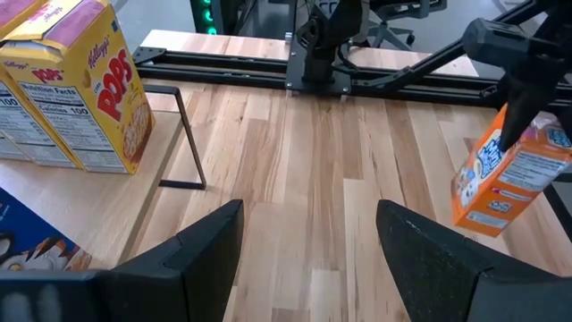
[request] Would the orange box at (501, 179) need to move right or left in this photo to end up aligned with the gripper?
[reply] left
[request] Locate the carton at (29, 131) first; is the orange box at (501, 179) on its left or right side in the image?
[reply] right
